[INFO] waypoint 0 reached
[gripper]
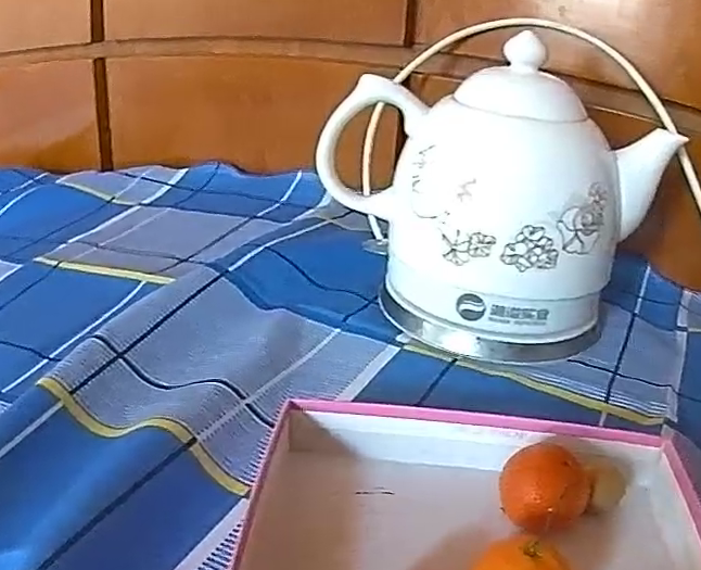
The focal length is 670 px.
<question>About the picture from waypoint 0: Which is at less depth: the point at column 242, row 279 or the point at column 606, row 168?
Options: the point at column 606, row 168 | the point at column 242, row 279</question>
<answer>the point at column 606, row 168</answer>
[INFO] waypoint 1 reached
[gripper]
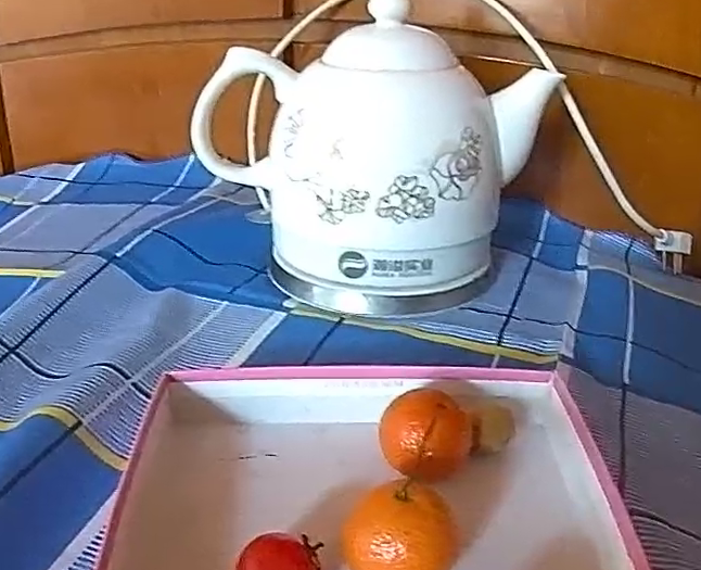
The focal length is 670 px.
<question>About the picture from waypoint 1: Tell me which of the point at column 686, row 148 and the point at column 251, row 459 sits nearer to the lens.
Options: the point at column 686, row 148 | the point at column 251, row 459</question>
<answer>the point at column 251, row 459</answer>
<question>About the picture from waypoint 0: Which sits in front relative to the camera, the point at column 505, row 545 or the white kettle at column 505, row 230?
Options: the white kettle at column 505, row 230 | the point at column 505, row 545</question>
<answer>the point at column 505, row 545</answer>
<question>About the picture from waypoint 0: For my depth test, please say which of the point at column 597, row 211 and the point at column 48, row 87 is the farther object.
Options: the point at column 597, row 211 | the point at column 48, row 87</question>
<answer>the point at column 48, row 87</answer>
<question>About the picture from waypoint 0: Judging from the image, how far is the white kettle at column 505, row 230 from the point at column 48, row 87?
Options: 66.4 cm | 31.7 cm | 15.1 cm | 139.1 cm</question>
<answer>66.4 cm</answer>
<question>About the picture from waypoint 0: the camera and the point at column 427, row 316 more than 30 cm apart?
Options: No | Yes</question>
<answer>Yes</answer>
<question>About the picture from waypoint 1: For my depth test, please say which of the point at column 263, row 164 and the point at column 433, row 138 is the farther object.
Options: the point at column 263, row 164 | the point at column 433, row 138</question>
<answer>the point at column 263, row 164</answer>
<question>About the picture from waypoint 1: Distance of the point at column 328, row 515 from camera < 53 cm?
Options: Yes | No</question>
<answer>Yes</answer>
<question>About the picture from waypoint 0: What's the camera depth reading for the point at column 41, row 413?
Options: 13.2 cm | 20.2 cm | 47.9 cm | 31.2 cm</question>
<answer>31.2 cm</answer>
